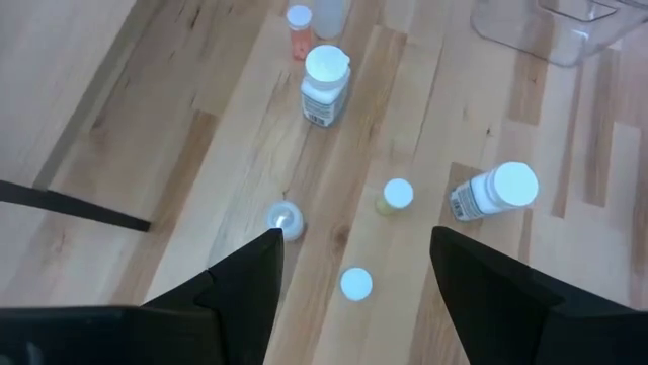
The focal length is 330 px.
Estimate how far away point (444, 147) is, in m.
0.373
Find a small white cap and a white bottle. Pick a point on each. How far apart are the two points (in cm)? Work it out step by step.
Small white cap: at (356, 284), depth: about 27.3 cm
White bottle: at (498, 192), depth: about 27.6 cm
Difference across the image: about 14.3 cm
Depth difference = 27.6 - 27.3 = 0.3 cm
Straight-line distance = sqrt(difference across the image^2 + depth difference^2) = sqrt(14.3^2 + 0.3^2) = 14.3 cm
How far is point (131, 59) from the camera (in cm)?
38.3
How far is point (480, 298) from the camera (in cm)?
7.7
